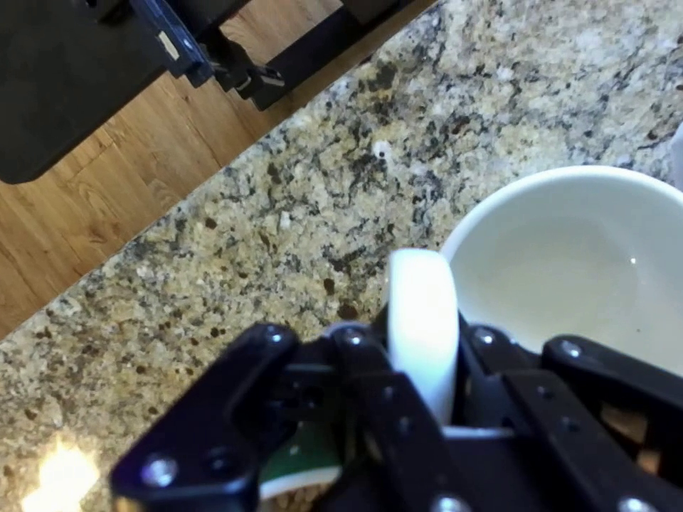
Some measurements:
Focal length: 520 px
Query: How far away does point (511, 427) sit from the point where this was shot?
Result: 3.9 inches
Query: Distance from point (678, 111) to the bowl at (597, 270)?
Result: 3.5 inches
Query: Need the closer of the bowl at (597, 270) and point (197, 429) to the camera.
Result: point (197, 429)
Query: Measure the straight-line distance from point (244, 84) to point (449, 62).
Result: 7.4 inches
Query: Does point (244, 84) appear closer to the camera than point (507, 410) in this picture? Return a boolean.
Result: false
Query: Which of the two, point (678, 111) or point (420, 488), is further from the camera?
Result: point (678, 111)
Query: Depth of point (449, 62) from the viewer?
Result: 11.1 inches
